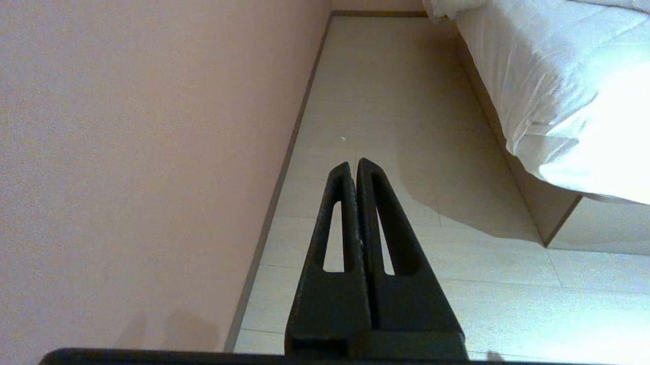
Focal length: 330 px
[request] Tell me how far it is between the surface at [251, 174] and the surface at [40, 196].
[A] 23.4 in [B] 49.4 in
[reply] A
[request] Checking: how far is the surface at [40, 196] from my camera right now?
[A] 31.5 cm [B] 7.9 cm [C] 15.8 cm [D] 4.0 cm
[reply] A
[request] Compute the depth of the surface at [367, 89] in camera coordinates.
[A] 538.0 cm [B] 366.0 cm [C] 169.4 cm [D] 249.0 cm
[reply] C
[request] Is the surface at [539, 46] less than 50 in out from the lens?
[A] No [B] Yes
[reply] B
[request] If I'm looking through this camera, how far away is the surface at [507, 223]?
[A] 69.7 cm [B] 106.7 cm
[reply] B
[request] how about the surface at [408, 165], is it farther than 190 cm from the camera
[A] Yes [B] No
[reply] B
